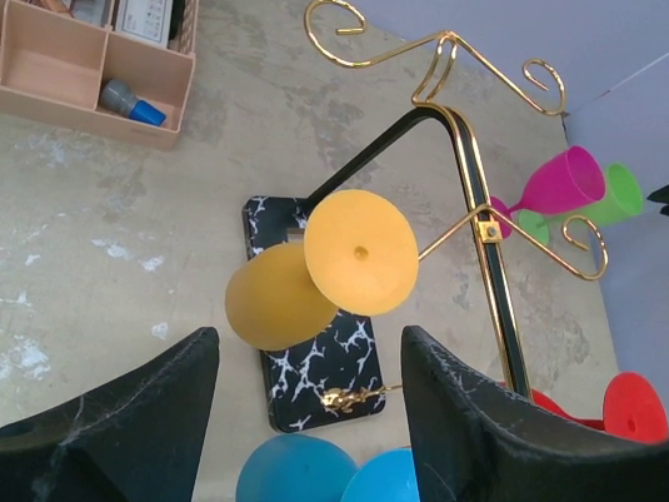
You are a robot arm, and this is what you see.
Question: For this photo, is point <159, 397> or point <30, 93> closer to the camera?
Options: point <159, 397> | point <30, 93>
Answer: point <159, 397>

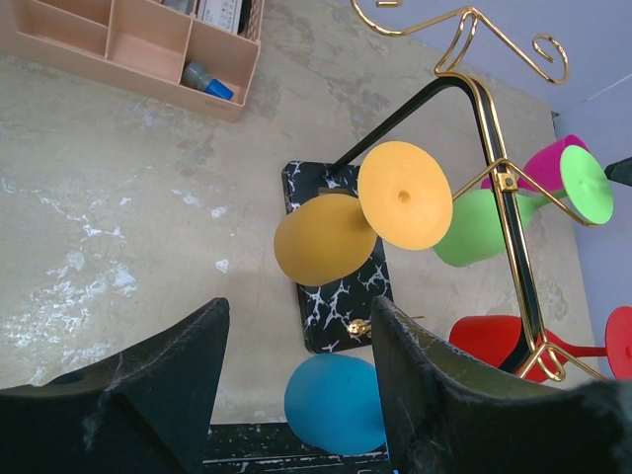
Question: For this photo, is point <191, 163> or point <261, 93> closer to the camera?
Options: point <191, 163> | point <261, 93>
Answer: point <191, 163>

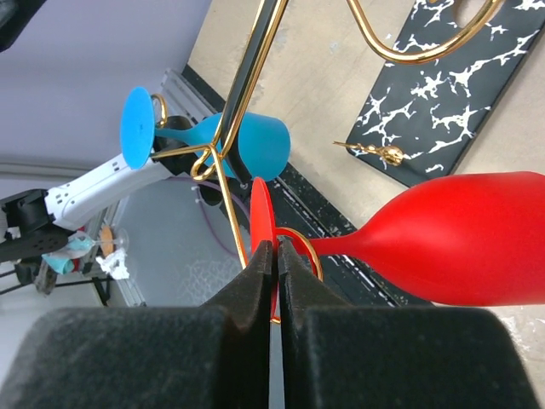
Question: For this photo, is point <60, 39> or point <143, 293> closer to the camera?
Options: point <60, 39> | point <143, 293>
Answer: point <60, 39>

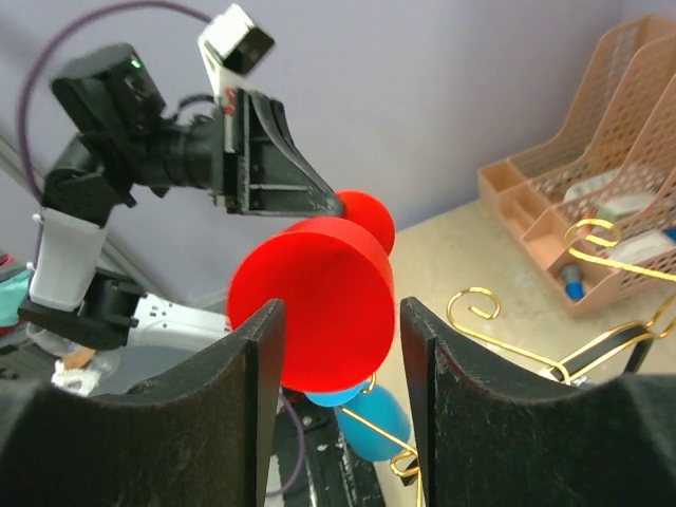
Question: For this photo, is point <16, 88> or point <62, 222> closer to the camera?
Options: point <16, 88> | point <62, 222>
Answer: point <62, 222>

